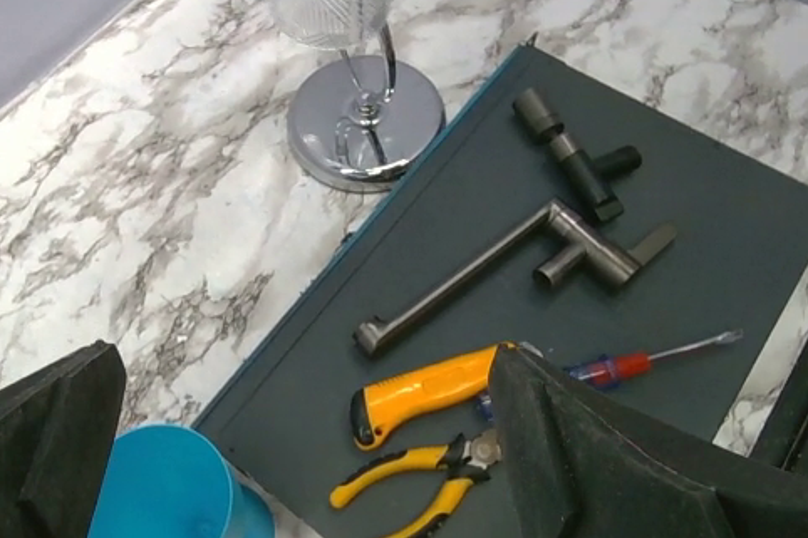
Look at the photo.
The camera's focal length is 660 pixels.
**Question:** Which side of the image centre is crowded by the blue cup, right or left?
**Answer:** Left

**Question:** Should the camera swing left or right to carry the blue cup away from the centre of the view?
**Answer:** Right

